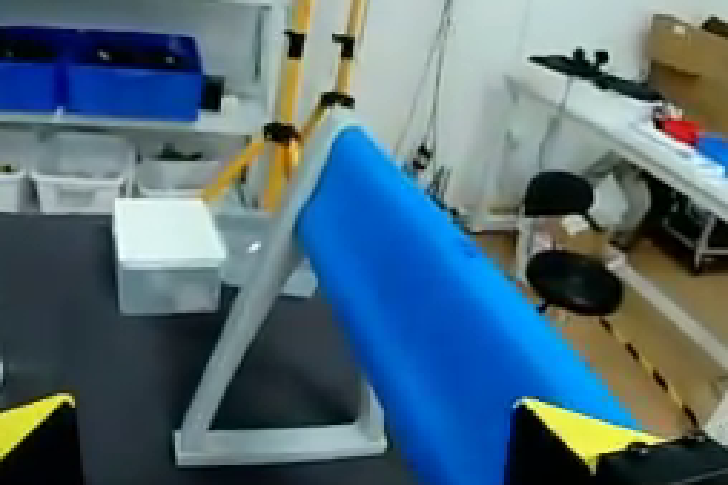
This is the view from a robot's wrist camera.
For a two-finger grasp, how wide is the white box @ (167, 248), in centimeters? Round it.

About 10 centimeters.

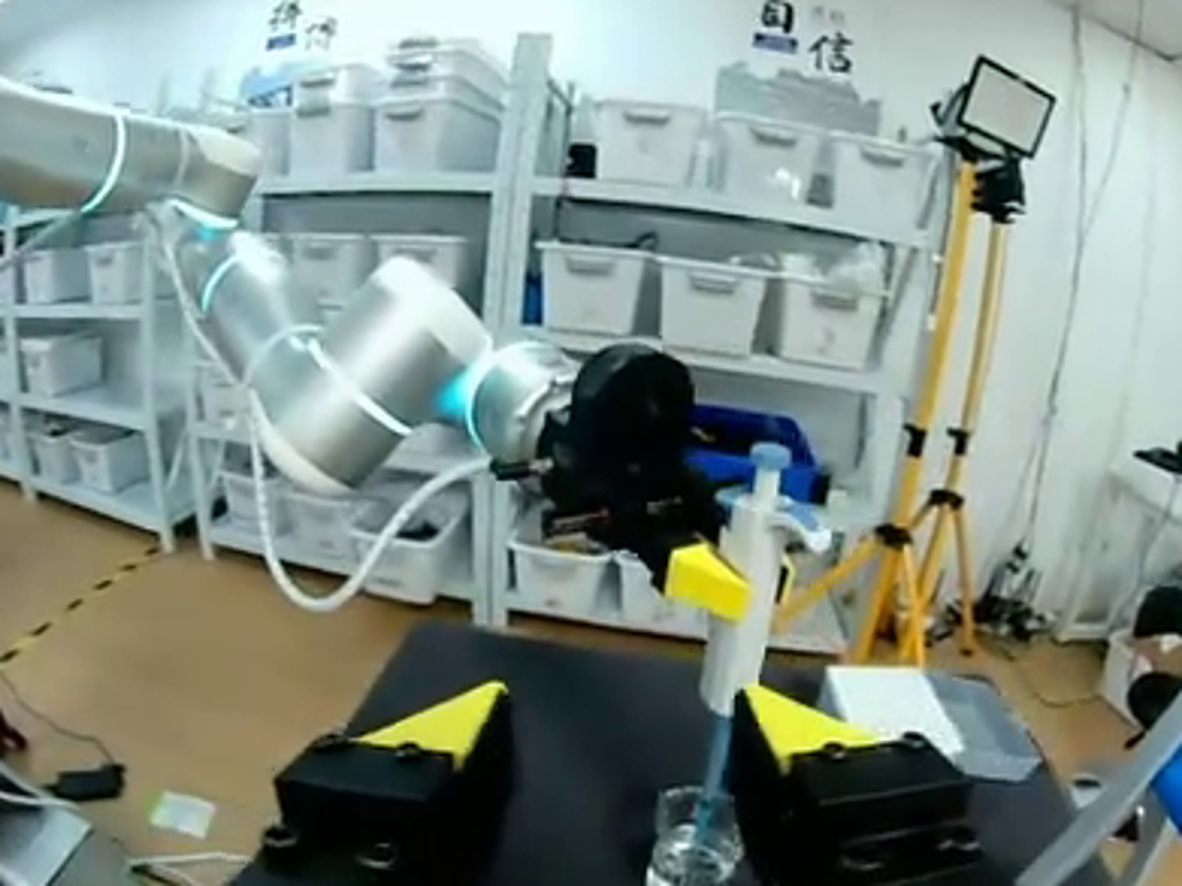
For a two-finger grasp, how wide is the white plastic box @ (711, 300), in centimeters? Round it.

About 25 centimeters.

